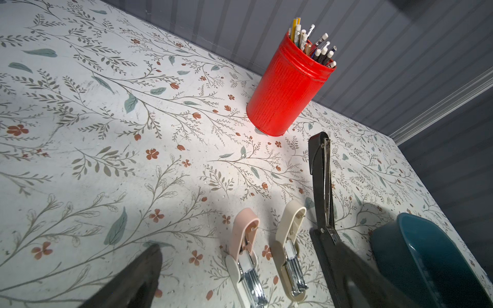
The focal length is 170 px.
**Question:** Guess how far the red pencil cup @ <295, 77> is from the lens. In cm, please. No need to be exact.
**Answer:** Approximately 28 cm.

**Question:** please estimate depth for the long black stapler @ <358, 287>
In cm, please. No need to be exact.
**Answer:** Looks like 7 cm.

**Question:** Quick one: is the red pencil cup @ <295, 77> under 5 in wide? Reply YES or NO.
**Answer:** YES

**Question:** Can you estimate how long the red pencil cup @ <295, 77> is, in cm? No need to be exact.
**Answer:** Somewhere around 15 cm.

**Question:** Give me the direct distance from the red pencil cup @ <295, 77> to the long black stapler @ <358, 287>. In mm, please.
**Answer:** They're about 269 mm apart.

